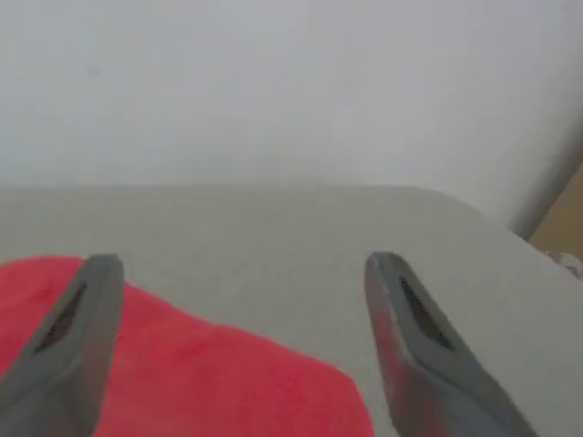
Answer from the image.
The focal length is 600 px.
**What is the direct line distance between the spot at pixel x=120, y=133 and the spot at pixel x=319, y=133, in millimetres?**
254 millimeters

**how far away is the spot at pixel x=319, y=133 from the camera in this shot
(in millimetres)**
732 millimeters

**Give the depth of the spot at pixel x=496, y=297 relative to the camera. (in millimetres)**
459 millimeters

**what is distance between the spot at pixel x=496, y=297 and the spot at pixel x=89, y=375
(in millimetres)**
419 millimeters

